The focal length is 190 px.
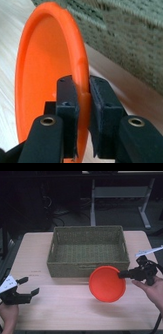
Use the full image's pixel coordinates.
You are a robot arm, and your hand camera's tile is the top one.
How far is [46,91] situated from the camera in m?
0.21

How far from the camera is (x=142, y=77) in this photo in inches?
9.81

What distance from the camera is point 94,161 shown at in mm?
236

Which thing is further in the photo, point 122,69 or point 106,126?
point 122,69

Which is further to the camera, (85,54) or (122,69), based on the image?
(122,69)

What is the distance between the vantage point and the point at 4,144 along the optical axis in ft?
0.94

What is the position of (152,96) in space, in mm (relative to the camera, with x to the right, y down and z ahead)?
(88, 19, 250)

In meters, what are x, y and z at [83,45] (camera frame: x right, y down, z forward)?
(0.001, -0.019, 0.101)

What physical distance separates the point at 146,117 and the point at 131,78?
5.7 cm

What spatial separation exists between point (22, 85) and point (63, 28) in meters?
0.15

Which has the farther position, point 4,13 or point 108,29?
point 4,13

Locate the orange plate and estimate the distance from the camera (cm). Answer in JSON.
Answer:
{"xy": [47, 64], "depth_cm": 20.4}

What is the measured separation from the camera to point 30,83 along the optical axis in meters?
0.23

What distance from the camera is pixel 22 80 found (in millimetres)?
240

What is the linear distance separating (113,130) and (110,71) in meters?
0.21

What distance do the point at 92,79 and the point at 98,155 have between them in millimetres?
37

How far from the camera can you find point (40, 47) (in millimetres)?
204

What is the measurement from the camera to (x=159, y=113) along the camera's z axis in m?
0.24
